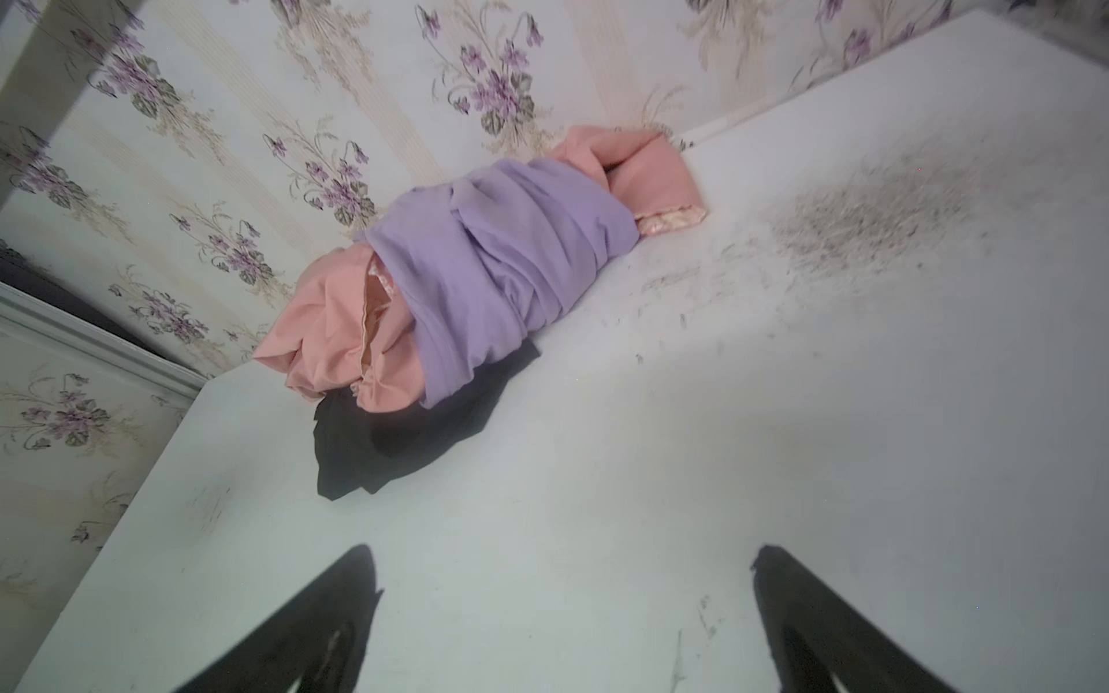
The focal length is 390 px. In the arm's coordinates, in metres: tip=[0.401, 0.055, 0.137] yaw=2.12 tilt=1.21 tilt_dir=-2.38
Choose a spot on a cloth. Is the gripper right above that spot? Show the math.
Cloth: pixel (390, 443)
Where the gripper would land: (690, 621)
Gap right in the image ≈ -0.189 m
Gap up in the image ≈ 0.110 m
Image right, in the arm's axes = (cos(yaw), sin(yaw)) = (cos(2.12), sin(2.12)) = (-0.522, 0.853)
Image up, in the arm's axes = (-sin(yaw), cos(yaw)) = (-0.853, -0.522)
Move = gap right · image right + gap up · image up = -0.189 · (-0.522, 0.853) + 0.110 · (-0.853, -0.522) = (0.005, -0.219) m
Goal = tip + move = (0.401, 0.055) + (0.005, -0.219) = (0.406, -0.164) m
Length of the move = √(0.005² + (-0.219)²) = 0.219 m
Lined up (within 0.02 m)? 0.219 ≥ 0.02, so no
